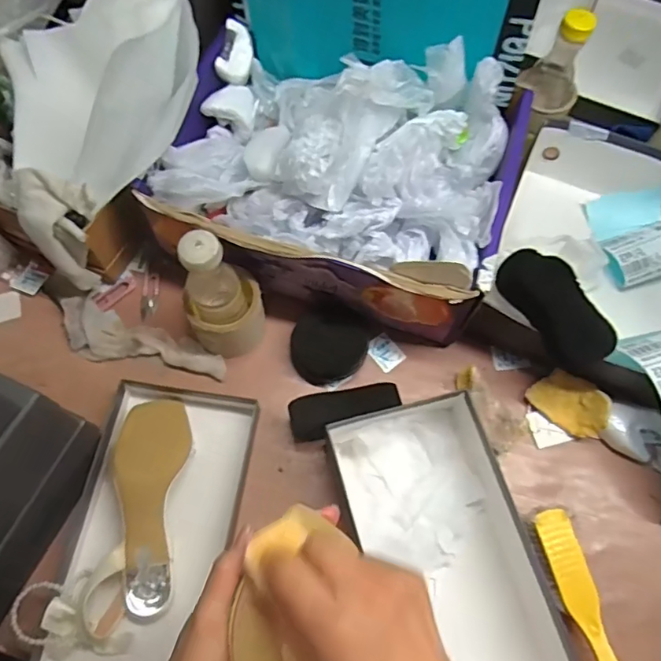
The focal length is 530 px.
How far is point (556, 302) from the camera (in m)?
0.572
